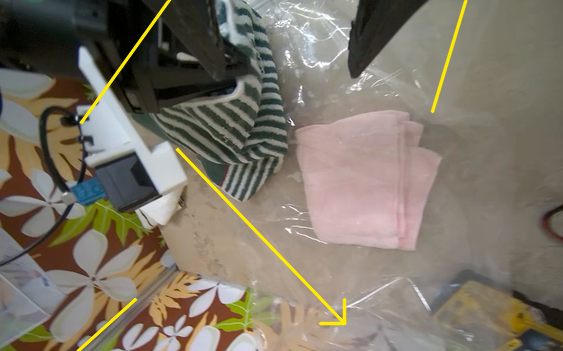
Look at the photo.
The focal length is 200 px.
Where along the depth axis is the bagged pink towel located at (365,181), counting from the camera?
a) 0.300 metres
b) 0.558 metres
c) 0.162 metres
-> a) 0.300 metres
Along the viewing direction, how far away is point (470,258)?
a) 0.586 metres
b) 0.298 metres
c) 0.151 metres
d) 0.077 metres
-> b) 0.298 metres
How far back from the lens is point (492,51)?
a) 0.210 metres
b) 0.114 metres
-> a) 0.210 metres
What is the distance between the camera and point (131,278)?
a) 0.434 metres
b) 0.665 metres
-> b) 0.665 metres
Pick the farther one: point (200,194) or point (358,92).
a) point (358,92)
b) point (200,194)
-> b) point (200,194)
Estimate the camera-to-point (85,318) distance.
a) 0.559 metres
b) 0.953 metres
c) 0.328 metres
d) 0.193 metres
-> a) 0.559 metres
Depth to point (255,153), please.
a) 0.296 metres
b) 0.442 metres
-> a) 0.296 metres
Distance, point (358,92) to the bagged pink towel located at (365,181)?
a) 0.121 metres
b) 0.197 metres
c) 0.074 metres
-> a) 0.121 metres
